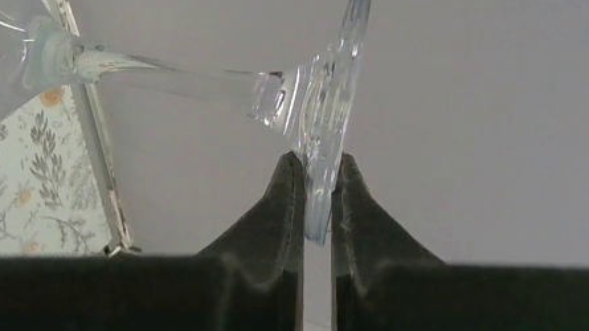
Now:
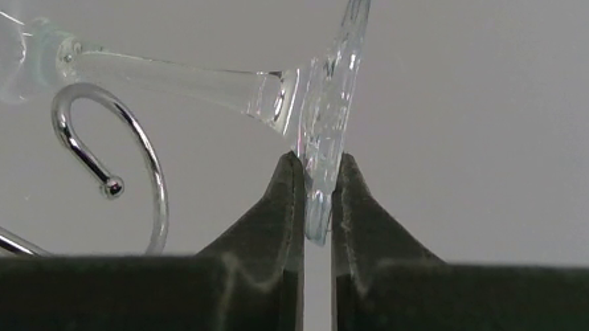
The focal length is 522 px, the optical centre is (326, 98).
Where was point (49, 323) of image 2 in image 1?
on the gripper
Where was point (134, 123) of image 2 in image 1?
out of view
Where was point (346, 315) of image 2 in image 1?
on the gripper
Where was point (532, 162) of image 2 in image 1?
out of view
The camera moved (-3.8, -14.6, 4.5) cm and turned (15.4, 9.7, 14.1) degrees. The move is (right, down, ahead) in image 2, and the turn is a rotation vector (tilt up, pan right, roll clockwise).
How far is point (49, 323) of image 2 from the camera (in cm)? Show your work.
Same point in image 1: it moves with the camera, so can't triangulate
Depth by eye ≈ 3.2 cm
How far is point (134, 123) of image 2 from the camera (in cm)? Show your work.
Same point in image 1: out of view, so can't triangulate
Depth by eye ≈ 34.0 cm
